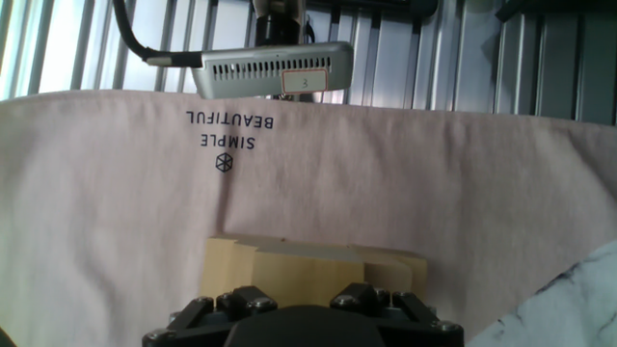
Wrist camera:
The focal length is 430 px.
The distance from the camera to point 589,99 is 16.6 inches.
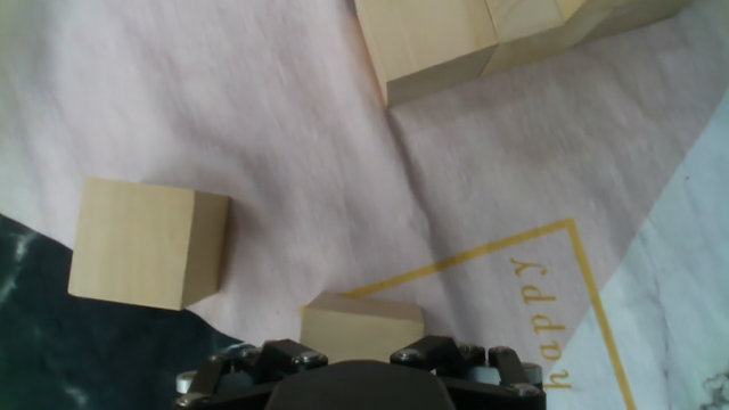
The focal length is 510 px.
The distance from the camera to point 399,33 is 10.1 inches.
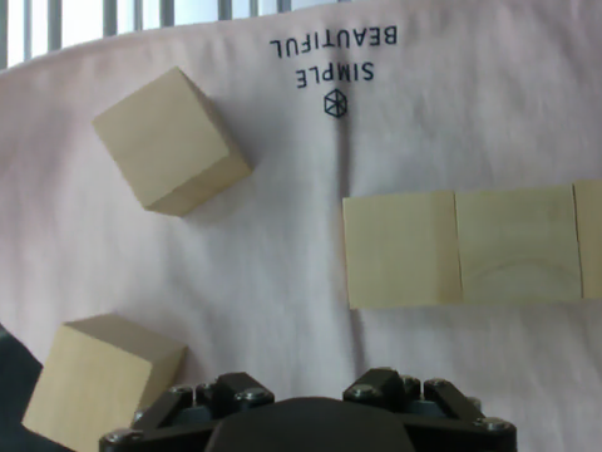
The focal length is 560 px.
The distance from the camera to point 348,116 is 14.3 inches.
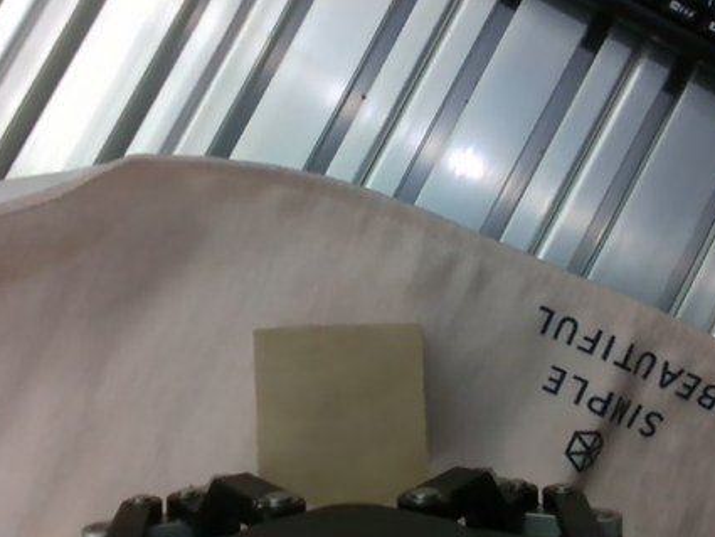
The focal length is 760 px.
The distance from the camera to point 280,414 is 10.2 inches.
